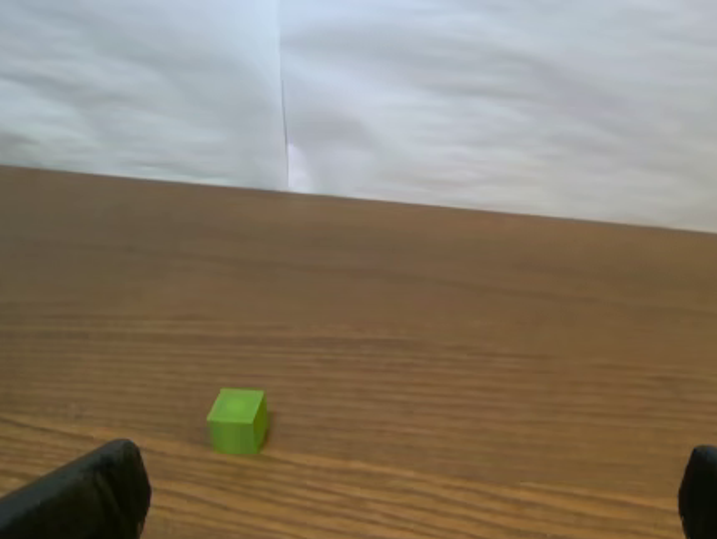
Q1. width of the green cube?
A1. ~3.3 cm

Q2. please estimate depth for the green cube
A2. ~30.4 cm

